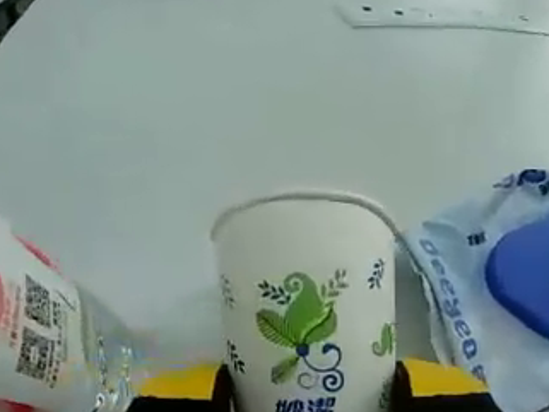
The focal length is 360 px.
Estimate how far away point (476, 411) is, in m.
0.074
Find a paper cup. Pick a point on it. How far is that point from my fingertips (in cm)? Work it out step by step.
Where the fingertips would meet: at (306, 346), depth ≈ 12.4 cm
Paper cup: at (305, 260), depth ≈ 9.6 cm
Ahead = object depth − fingertip depth = 9.6 − 12.4 = -2.8 cm
Right of the fingertips ≈ 0.0 cm
Down from the fingertips ≈ -3.6 cm
Distance = √(ahead² + right² + down²) = √((-2.8)² + 0.0² + (-3.6)²) = 4.6 cm
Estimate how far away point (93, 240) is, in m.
0.172
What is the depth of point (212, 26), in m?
0.301
